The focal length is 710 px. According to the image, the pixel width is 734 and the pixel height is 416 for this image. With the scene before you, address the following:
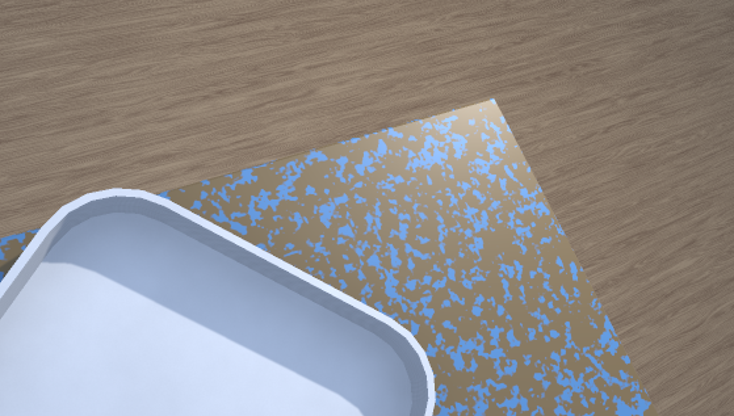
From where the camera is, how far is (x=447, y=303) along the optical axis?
19.43 inches

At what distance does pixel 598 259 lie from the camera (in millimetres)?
1595

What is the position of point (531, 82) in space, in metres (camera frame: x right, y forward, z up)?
(0.402, 1.724, 0.308)

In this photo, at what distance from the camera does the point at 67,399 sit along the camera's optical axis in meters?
0.395

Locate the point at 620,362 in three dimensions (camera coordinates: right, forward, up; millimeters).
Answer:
(190, 522, -116)

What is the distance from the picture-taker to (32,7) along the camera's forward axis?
1.381 metres

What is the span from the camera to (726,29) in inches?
80.75

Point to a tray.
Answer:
(184, 383)

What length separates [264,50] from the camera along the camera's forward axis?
1.511 metres

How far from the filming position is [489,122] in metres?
0.564

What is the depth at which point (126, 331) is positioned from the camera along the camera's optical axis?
0.418 meters

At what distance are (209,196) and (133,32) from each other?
1.080 meters
